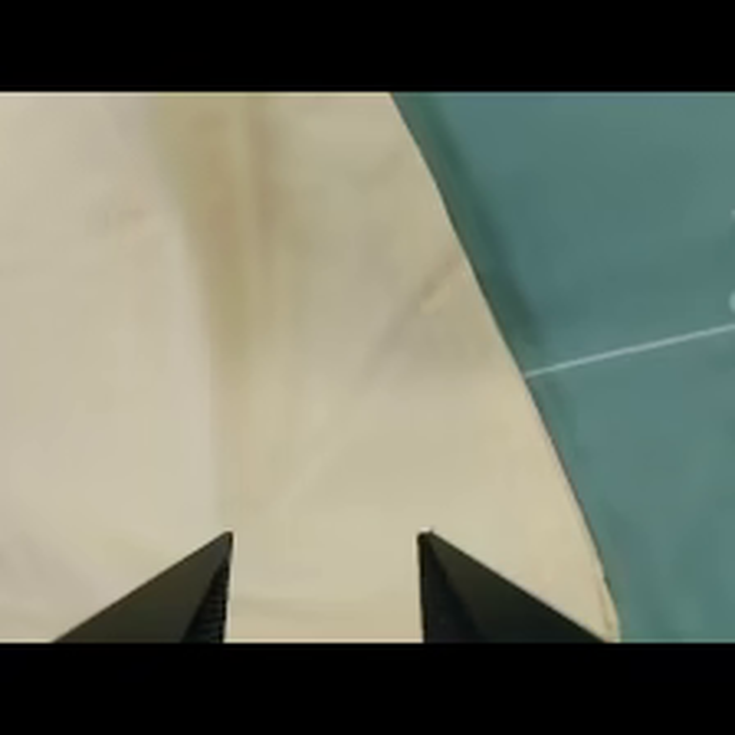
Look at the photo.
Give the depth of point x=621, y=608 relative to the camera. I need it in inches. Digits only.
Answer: 9
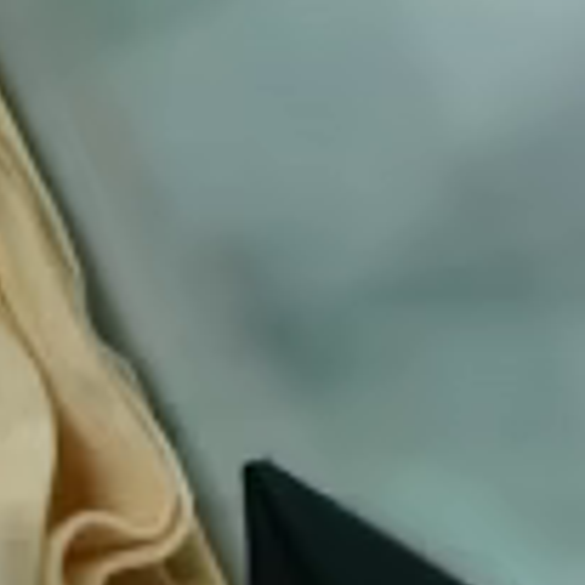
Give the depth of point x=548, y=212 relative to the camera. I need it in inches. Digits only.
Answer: 6
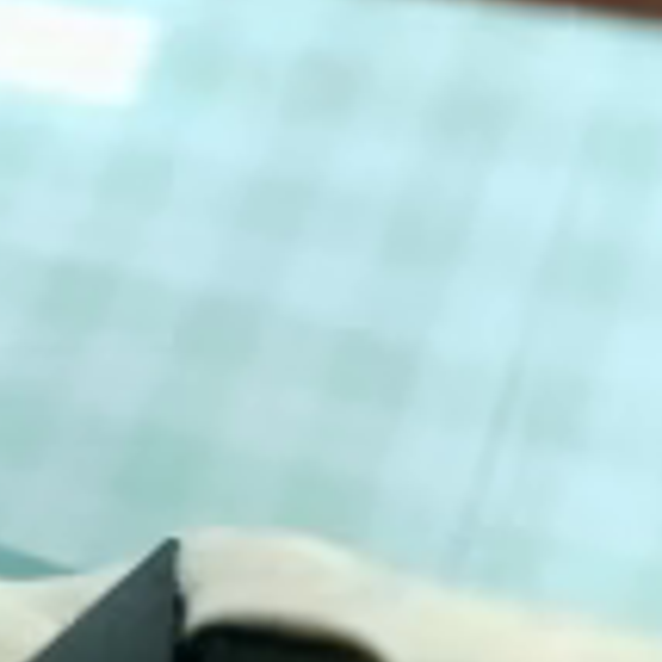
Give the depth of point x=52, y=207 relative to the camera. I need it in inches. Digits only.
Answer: 29
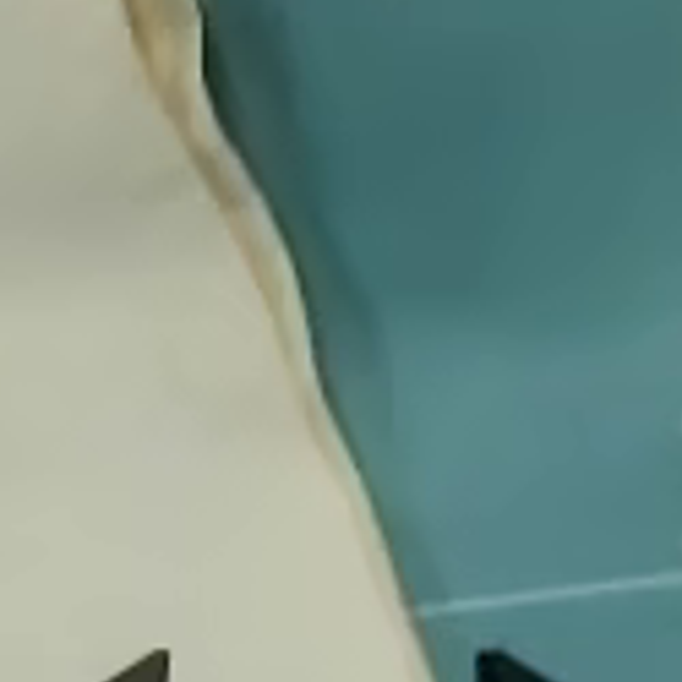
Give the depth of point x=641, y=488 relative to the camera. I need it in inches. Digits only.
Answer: 8
